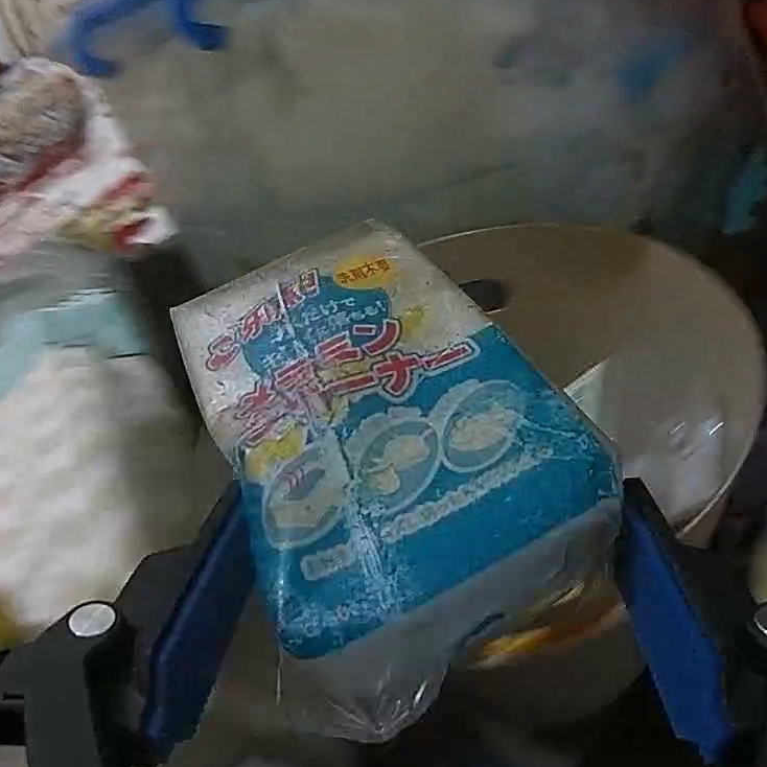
Input: How wide is the plastic-wrapped sponge pack, for grasping purposes?
A. 11.8cm
B. 23.4cm
C. 5.9cm
Output: C. 5.9cm
Input: Please report the distance between the lens and the plastic-wrapped sponge pack.
A. 7.3cm
B. 3.2cm
C. 10.9cm
D. 4.9cm
Output: C. 10.9cm
